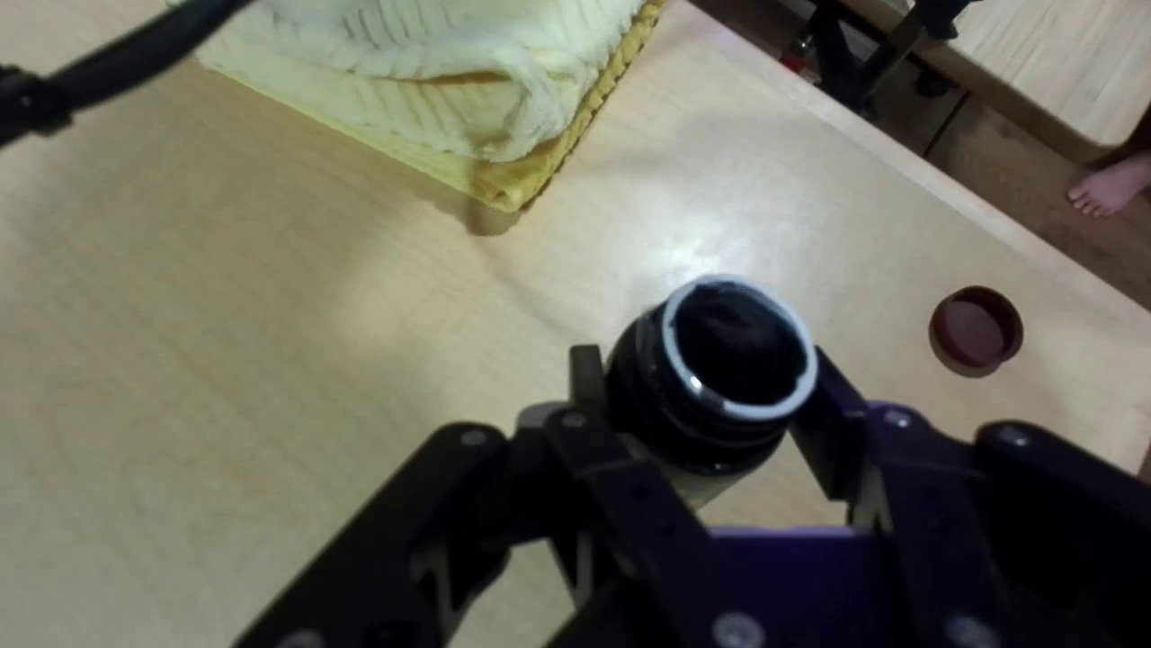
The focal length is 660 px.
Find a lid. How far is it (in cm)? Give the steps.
Position in the image: (976, 332)
Edge pixels: (944, 362), (1007, 298)
Size in the image = √((1007 − 944)² + (362 − 298)²) = 90 px
Actual size ≈ 4.5 cm
Depth = focal length × actual size / size in the image = 660 × 4.5 / 90 = 33.0 cm
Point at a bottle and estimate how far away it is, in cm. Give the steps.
Position in the image: (662, 418)
Edge pixels: (633, 322), (788, 426)
Size in the image = √((788 − 633)² + (426 − 322)²) = 187 px
Actual size ≈ 4.1 cm
Depth = focal length × actual size / size in the image = 660 × 4.1 / 187 = 14.5 cm
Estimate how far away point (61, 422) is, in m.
0.278
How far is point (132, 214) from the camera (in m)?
0.306
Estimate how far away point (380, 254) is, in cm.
31.4
